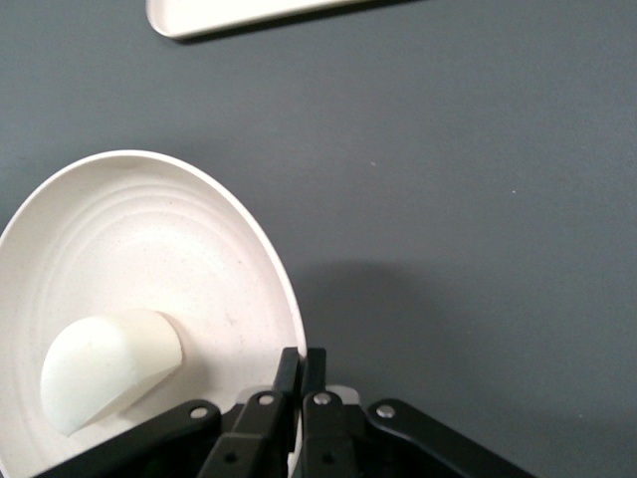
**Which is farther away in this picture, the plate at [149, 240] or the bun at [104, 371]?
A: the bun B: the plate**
B: the plate

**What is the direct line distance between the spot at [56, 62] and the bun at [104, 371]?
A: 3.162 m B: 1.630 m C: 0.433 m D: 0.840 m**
C: 0.433 m

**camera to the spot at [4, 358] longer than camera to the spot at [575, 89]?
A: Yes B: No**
B: No

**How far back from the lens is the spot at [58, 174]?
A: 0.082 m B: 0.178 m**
B: 0.178 m

